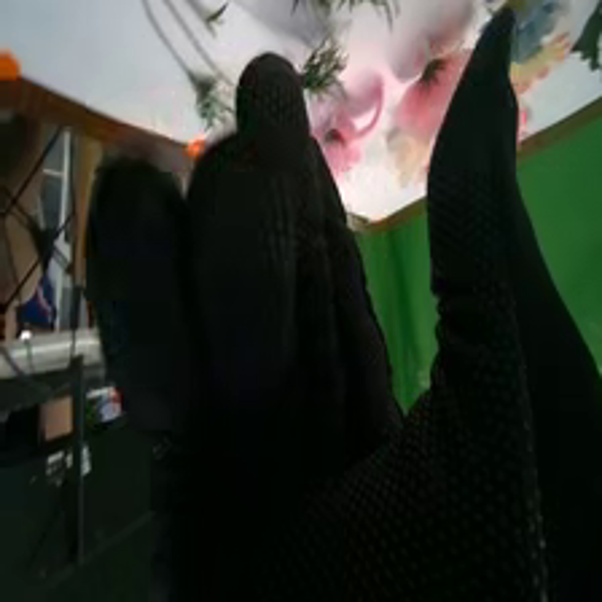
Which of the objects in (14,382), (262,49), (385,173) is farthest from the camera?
(14,382)

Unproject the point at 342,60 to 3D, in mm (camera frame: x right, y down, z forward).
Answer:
(24, -84, 190)

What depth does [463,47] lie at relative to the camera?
203mm

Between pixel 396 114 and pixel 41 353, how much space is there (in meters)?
0.624

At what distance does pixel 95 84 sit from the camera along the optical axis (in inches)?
6.33

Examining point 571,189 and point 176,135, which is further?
point 571,189

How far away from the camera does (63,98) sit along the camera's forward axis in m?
0.162

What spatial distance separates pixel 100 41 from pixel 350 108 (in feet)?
0.514

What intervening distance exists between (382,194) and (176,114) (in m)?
0.262

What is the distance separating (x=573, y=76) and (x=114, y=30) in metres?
0.355

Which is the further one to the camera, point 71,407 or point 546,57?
point 71,407

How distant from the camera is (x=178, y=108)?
187mm

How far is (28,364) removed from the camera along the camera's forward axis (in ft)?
1.694

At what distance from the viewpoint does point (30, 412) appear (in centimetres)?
57.7

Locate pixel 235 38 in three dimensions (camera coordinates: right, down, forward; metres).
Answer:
(-0.036, -0.077, 0.159)

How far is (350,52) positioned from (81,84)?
0.150 m

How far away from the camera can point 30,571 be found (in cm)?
53.5

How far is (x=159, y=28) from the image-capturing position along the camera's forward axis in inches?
5.71

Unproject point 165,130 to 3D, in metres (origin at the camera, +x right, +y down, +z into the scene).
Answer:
(-0.090, -0.062, 0.197)

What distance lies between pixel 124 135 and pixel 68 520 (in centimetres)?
59.5

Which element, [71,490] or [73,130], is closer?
[73,130]

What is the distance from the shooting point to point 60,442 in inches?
23.50

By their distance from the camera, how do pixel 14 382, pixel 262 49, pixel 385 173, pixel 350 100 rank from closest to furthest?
pixel 262 49 → pixel 350 100 → pixel 385 173 → pixel 14 382
